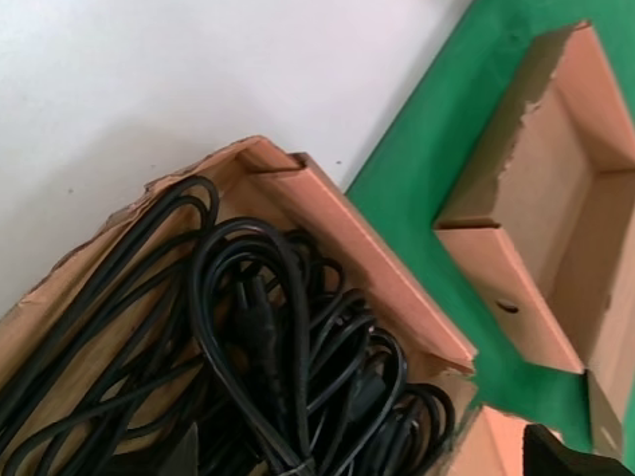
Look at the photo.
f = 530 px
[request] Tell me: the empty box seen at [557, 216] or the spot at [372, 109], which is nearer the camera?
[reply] spot at [372, 109]
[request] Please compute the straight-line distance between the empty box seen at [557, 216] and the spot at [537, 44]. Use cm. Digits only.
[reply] 16.4
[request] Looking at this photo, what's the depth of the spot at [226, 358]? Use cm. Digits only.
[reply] 23.2
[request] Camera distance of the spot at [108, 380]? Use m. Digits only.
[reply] 0.221
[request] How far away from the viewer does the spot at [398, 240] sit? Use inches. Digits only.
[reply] 14.1
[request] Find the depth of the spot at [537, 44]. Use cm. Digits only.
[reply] 46.2
